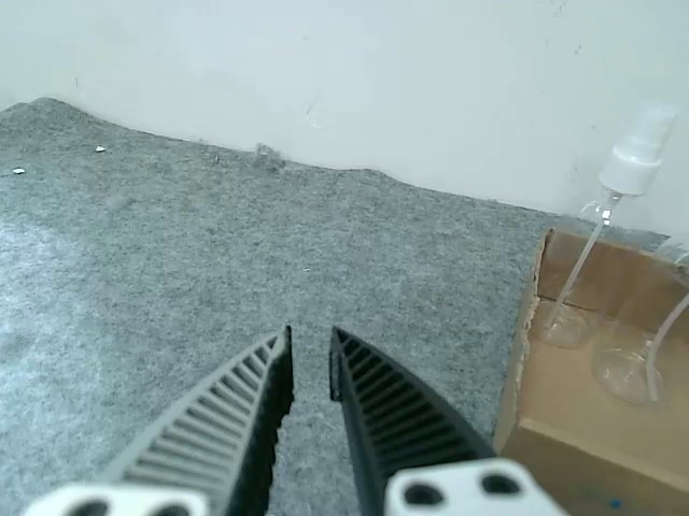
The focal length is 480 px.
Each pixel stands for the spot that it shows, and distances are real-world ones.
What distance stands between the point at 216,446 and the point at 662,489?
22.5 centimetres

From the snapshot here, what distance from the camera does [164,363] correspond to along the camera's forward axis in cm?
31.6

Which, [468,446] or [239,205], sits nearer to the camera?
[468,446]

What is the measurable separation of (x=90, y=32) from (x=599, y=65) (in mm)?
569

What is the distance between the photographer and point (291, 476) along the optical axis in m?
0.27

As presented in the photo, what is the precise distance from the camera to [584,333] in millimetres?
375

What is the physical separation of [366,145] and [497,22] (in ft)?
0.62

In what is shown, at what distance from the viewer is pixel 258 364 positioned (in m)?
0.11

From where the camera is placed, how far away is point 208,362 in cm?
31.8

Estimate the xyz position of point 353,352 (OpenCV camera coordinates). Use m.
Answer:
(0.003, 0.023, 0.122)

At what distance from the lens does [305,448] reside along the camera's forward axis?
0.28 m

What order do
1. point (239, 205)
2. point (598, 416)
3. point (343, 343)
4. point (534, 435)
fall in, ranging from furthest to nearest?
point (239, 205)
point (598, 416)
point (534, 435)
point (343, 343)

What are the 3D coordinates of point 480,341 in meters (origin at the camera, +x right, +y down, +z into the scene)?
(0.104, 0.061, 0.366)

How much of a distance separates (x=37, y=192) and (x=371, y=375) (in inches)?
17.89

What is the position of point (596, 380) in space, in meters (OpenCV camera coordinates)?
(0.180, 0.085, 0.346)

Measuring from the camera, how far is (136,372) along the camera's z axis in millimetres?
311

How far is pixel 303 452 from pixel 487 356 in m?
0.15

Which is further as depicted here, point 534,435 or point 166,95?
point 166,95

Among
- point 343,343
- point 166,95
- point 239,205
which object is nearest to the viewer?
point 343,343

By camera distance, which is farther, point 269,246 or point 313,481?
point 269,246

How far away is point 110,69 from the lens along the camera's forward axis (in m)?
0.61

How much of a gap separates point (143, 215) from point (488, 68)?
356mm

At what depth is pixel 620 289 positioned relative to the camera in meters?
0.38
